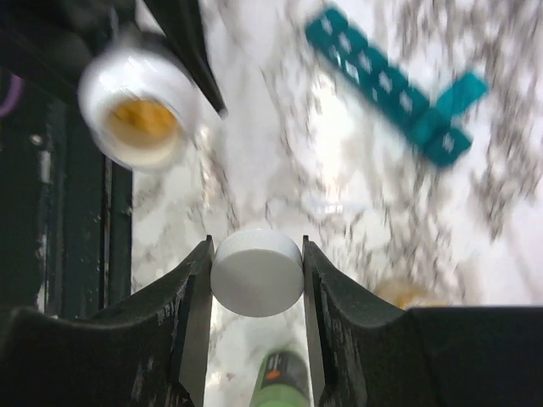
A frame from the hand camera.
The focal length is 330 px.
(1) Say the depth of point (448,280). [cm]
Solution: 33.3 cm
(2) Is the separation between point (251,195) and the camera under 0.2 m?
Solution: nope
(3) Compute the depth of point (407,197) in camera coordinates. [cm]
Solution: 34.1 cm
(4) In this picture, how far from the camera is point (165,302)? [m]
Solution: 0.082 m
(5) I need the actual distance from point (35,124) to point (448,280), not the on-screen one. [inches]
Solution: 18.8 in
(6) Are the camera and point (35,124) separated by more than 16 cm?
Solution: yep
